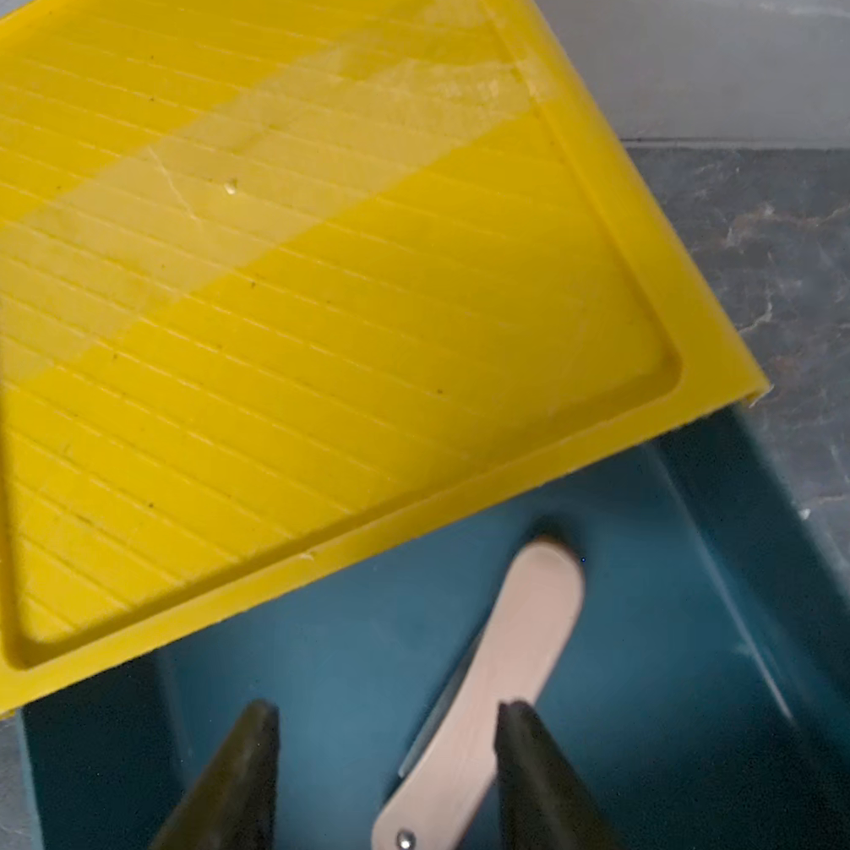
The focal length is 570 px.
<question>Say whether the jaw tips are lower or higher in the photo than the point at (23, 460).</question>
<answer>Lower.</answer>
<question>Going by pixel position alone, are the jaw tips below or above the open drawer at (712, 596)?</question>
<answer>Below.</answer>
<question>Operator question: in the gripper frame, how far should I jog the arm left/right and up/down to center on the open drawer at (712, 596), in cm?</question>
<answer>Right: 9 centimetres; down: 3 centimetres.</answer>
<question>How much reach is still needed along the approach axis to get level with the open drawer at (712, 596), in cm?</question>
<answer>6 centimetres.</answer>
